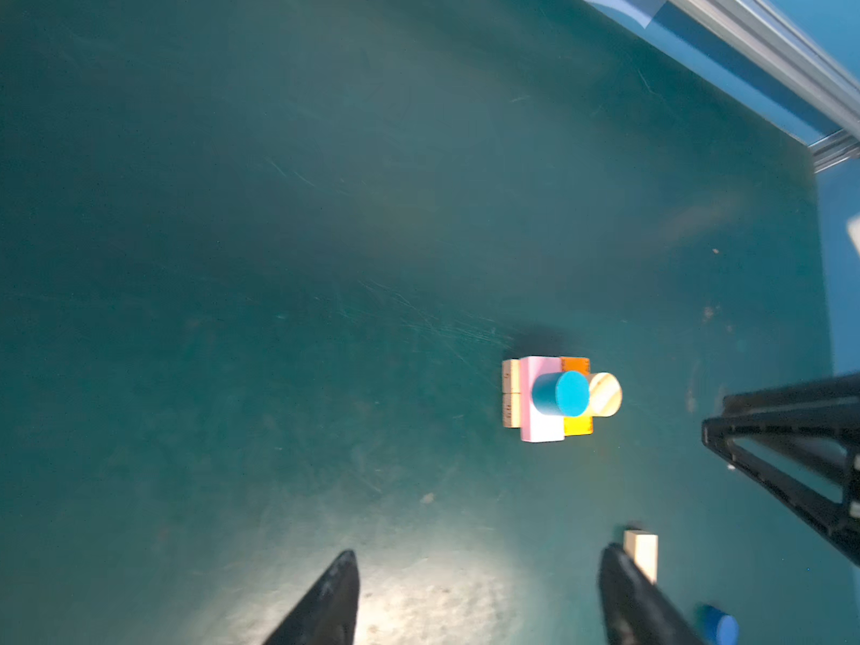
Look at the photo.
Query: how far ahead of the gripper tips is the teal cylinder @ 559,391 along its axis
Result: 6 inches
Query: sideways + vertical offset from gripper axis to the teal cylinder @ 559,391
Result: Right 2 inches, down 2 inches
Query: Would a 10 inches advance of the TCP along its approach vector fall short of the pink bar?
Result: No
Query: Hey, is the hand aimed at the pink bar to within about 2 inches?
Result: No
